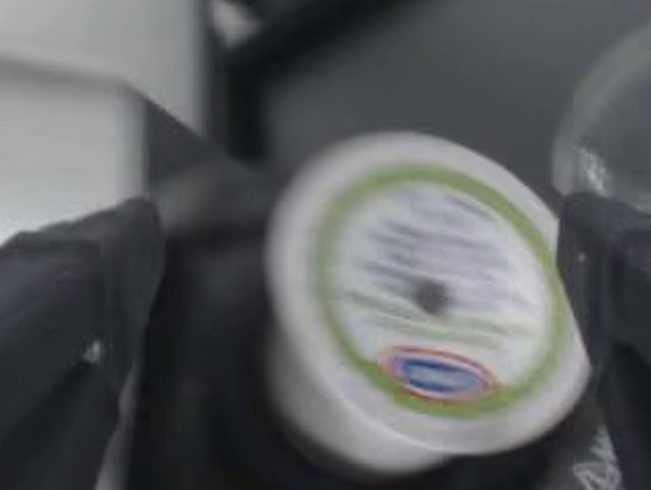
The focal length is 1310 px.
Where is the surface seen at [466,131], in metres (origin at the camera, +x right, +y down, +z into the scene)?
(0.067, -0.054, 0.617)

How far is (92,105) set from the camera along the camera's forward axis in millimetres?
187

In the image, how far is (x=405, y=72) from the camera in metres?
0.662

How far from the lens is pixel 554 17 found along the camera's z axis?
23.80 inches

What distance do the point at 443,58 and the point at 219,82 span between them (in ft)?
0.498

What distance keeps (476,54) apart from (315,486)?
444 mm

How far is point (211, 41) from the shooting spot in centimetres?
75.5

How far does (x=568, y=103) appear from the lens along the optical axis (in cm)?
58.0

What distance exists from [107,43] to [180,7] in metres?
0.078

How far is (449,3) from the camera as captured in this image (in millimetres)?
656

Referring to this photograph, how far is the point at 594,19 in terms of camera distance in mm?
586

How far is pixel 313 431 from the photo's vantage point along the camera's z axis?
0.214m

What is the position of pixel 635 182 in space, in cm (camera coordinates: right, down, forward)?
(11.7, -2.3, 48.9)

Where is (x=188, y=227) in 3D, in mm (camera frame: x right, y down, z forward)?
(-25, -3, 239)

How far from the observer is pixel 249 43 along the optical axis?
2.404 ft
